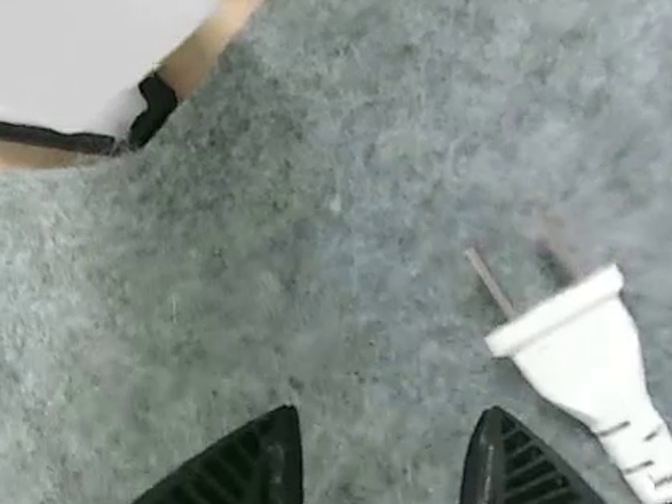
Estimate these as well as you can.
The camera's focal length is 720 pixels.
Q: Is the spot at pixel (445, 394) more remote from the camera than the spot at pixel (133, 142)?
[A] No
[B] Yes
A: [A] No
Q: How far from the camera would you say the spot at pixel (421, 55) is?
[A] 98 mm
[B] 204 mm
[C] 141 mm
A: [C] 141 mm
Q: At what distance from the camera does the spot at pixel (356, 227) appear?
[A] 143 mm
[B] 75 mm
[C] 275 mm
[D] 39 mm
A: [A] 143 mm
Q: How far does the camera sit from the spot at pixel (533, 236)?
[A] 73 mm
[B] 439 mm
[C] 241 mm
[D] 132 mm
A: [D] 132 mm
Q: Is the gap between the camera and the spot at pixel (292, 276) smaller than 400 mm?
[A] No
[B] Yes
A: [B] Yes
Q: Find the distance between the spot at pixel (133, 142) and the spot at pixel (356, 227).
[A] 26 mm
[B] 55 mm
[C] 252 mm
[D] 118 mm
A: [B] 55 mm
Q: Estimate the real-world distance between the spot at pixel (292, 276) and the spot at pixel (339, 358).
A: 19 mm
